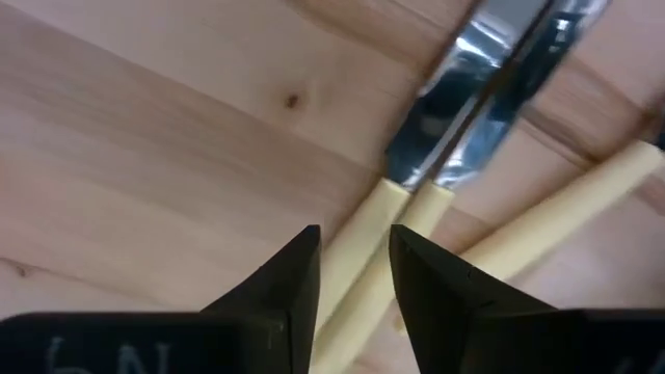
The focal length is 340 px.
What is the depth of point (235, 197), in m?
0.13
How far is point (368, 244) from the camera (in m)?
0.13
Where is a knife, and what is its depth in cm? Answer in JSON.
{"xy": [488, 39], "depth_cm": 9.9}
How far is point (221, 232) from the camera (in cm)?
13.4
